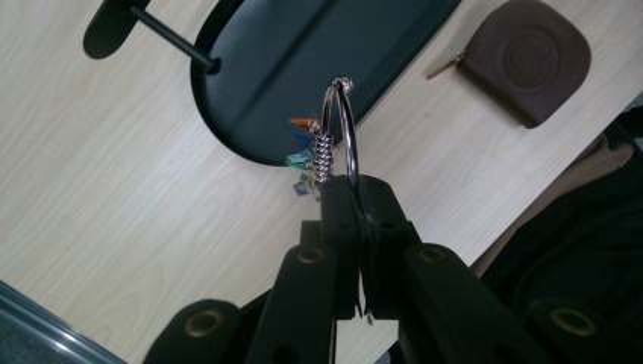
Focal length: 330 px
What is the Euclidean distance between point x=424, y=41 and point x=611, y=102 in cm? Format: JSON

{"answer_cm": 20.9}

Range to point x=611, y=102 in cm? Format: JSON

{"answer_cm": 33.5}

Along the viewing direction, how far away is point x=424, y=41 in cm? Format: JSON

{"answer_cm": 30.9}

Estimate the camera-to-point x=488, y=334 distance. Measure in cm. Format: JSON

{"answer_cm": 5.0}

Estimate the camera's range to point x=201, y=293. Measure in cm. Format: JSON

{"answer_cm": 34.3}

